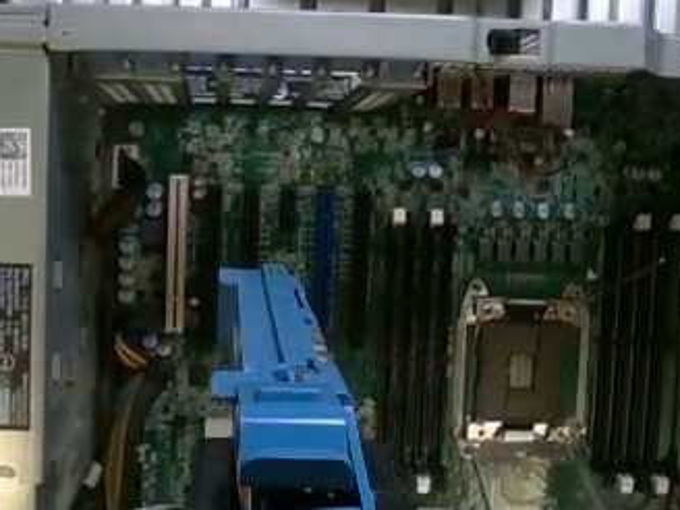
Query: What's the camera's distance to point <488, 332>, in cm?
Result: 48.1 cm
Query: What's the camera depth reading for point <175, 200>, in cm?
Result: 43.5 cm
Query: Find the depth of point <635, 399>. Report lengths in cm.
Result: 49.7 cm
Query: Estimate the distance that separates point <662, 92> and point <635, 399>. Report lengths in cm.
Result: 17.6 cm
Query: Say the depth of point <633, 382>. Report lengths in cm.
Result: 49.6 cm
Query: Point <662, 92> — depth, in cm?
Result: 48.7 cm
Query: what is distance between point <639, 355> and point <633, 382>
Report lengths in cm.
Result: 1.6 cm
